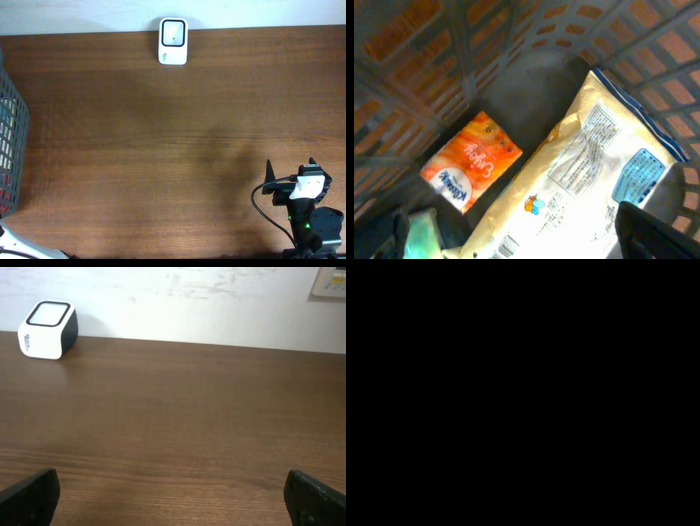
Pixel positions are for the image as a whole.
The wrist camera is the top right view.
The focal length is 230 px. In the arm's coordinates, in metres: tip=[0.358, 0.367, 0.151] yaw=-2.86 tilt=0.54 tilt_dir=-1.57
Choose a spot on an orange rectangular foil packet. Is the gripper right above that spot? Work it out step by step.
Orange rectangular foil packet: pixel (471, 171)
Where the gripper would land: (489, 178)
Offset right in the picture ≈ -0.015 m
Offset up in the picture ≈ 0.006 m
Picture right, in the arm's axes = (cos(yaw), sin(yaw)) = (cos(-2.86), sin(-2.86)) = (-0.961, -0.278)
Picture up, in the arm's axes = (-sin(yaw), cos(yaw)) = (0.278, -0.961)
Move = offset right × picture right + offset up × picture up = -0.015 × (-0.961, -0.278) + 0.006 × (0.278, -0.961) = (0.016, -0.002) m
New position = tip + move = (0.358, 0.367) + (0.016, -0.002) = (0.374, 0.365) m
Distance to move = √(0.016² + (-0.002)²) = 0.016 m
Lined up (within 0.02 m)? 0.016 < 0.02, so yes
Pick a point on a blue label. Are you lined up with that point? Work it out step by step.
Blue label: pixel (639, 176)
Where the gripper would land: (489, 178)
Offset right in the picture ≈ 0.141 m
Offset up in the picture ≈ -0.001 m
Picture right, in the arm's axes = (cos(yaw), sin(yaw)) = (cos(-2.86), sin(-2.86)) = (-0.961, -0.278)
Picture up, in the arm's axes = (-sin(yaw), cos(yaw)) = (0.278, -0.961)
Move = offset right × picture right + offset up × picture up = 0.141 × (-0.961, -0.278) + (-0.001) × (0.278, -0.961) = (-0.136, -0.038) m
New position = tip + move = (0.358, 0.367) + (-0.136, -0.038) = (0.222, 0.329) m
Distance to move = √((-0.136)² + (-0.038)²) = 0.141 m
Lined up (within 0.02 m)? 0.141 ≥ 0.02, so no
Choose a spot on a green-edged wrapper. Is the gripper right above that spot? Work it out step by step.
Green-edged wrapper: pixel (423, 229)
Where the gripper would land: (489, 178)
Offset right in the picture ≈ -0.052 m
Offset up in the picture ≈ -0.041 m
Picture right, in the arm's axes = (cos(yaw), sin(yaw)) = (cos(-2.86), sin(-2.86)) = (-0.961, -0.278)
Picture up, in the arm's axes = (-sin(yaw), cos(yaw)) = (0.278, -0.961)
Move = offset right × picture right + offset up × picture up = -0.052 × (-0.961, -0.278) + (-0.041) × (0.278, -0.961) = (0.039, 0.054) m
New position = tip + move = (0.358, 0.367) + (0.039, 0.054) = (0.397, 0.421) m
Distance to move = √(0.039² + 0.054²) = 0.067 m
Lined up (within 0.02 m)? 0.067 ≥ 0.02, so no
